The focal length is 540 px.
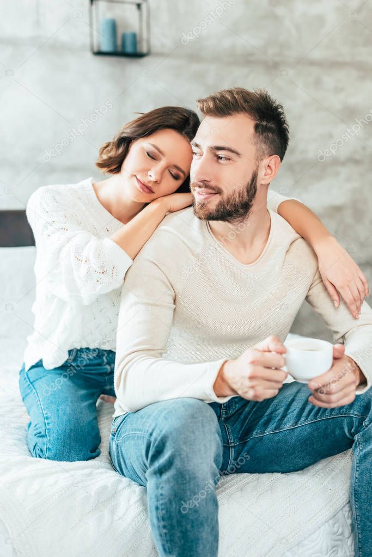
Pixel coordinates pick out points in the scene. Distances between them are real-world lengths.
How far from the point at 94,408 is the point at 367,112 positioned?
235cm

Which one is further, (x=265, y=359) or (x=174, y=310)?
(x=174, y=310)

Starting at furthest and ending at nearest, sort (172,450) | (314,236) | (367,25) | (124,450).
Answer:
(367,25) → (314,236) → (124,450) → (172,450)

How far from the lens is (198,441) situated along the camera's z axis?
1.01 metres

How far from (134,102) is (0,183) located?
732 millimetres

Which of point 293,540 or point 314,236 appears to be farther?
point 314,236

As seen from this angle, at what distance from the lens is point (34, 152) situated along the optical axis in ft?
8.10

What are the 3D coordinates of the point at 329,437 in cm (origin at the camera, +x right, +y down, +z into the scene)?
(33, 36, 124)

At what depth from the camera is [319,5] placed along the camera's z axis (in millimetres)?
2824

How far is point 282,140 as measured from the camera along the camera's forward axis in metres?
1.55

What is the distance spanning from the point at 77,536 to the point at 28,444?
0.39 m

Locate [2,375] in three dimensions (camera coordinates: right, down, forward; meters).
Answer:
(-0.61, 0.32, 1.80)

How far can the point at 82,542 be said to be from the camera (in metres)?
1.07

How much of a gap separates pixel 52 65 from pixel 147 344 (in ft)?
5.57

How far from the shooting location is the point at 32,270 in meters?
2.10

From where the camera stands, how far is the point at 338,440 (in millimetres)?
1247

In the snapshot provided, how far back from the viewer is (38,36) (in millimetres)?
2379

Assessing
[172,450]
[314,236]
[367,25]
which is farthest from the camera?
[367,25]

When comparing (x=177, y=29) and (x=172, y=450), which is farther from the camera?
(x=177, y=29)

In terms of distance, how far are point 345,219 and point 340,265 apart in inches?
70.1

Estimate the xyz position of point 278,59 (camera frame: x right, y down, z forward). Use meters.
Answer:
(0.48, -1.13, 2.80)

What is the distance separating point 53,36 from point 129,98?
1.38 feet

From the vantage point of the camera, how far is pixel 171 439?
3.30 ft
